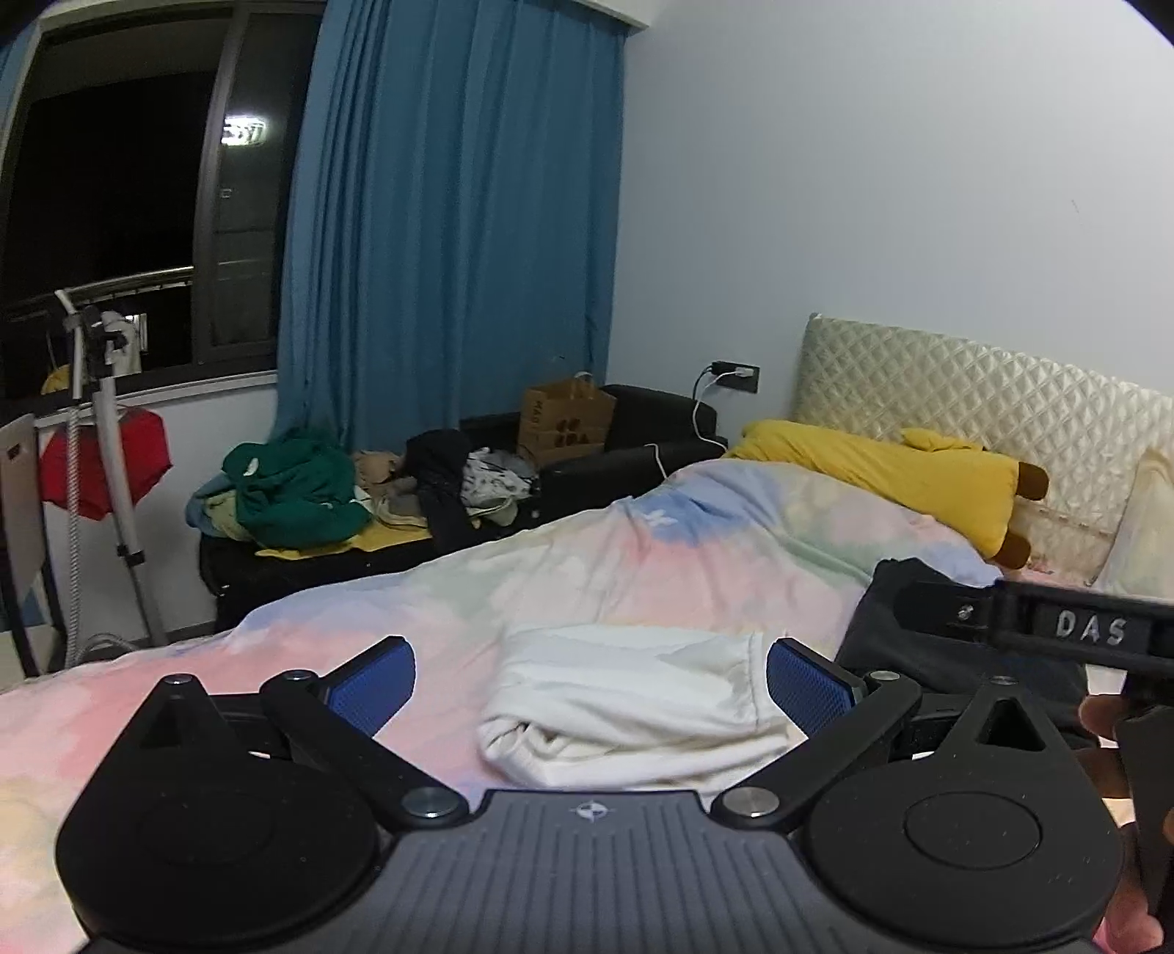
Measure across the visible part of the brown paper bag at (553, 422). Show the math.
Physical span ≈ 38.4 cm
Edges: (518, 432), (615, 406)
Span in the image = √((615 - 518)² + (432 - 406)²) = 100 px
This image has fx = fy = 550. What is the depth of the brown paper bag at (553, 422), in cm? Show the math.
Depth = focal length × physical span / span in the image = 550 × 38.4 / 100 = 211.2 cm
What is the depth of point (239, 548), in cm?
127.4
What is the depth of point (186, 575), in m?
1.48
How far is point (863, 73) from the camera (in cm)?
111.2
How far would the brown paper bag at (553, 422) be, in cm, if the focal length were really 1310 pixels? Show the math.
Depth = focal length × physical span / span in the image = 1310 × 38.4 / 100 = 503.0 cm
